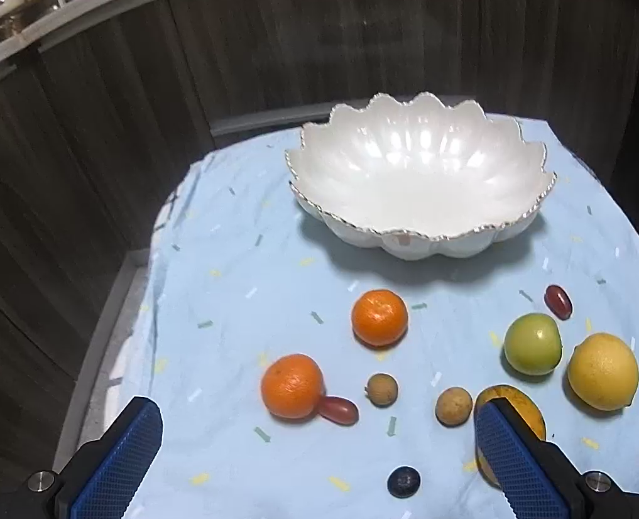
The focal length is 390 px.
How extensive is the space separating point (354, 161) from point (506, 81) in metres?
0.488

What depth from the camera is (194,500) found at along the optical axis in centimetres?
22.2

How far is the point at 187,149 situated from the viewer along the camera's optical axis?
2.716 feet

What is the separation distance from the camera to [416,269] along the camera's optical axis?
1.157 ft

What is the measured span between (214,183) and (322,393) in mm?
338

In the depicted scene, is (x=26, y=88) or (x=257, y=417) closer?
(x=257, y=417)

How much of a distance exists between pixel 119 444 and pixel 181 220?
39.7 cm

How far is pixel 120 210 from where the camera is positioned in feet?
3.118

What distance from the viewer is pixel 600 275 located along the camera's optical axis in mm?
308

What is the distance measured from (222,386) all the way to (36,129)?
2.595ft

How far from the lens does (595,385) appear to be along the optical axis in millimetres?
207

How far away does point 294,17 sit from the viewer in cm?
62.2

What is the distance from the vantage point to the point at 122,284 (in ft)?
3.335

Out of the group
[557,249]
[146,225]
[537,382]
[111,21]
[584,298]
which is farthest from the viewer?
[146,225]

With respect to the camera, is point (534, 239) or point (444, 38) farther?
point (444, 38)

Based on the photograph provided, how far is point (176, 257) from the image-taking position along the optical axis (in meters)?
0.399

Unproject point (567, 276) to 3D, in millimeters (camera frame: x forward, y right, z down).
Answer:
(315, 237, 12)

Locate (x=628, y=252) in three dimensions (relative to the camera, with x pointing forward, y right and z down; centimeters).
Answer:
(31.5, 32.8, -1.5)

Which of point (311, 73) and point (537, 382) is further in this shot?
point (311, 73)

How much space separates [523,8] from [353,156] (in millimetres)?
521

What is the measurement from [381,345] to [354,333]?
2.7 centimetres

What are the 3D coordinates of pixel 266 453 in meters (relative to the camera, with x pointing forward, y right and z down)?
(0.245, -0.038, 0.136)

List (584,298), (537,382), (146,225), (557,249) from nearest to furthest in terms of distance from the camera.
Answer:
1. (537,382)
2. (584,298)
3. (557,249)
4. (146,225)
